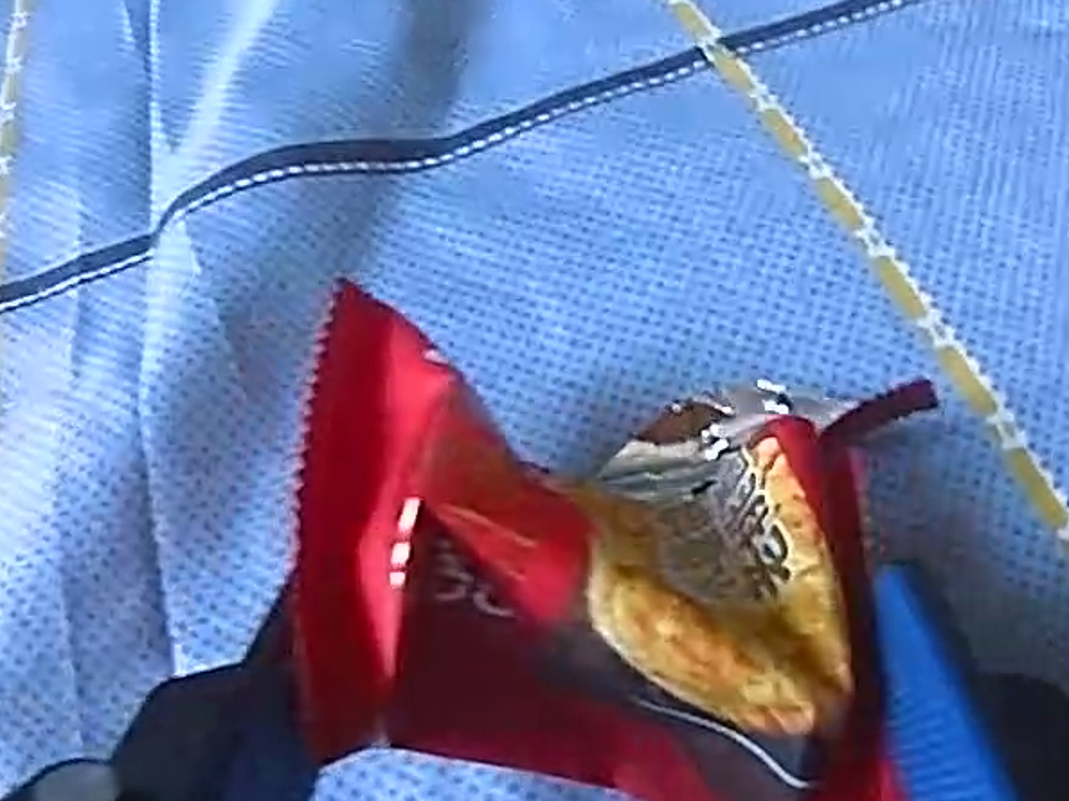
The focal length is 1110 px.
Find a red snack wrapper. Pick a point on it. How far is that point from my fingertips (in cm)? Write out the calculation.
Where the fingertips would meet: at (603, 593), depth ≈ 13.1 cm
Red snack wrapper: at (654, 629), depth ≈ 10.7 cm
Forward = object depth − fingertip depth = 10.7 − 13.1 = -2.4 cm
Right of the fingertips ≈ 0.5 cm
Down from the fingertips ≈ -0.2 cm
Total distance = √(forward² + right² + down²) = √((-2.4)² + 0.5² + (-0.2)²) = 2.5 cm
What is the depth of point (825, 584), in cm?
11.7
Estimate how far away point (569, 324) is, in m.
0.177
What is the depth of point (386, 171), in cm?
20.3
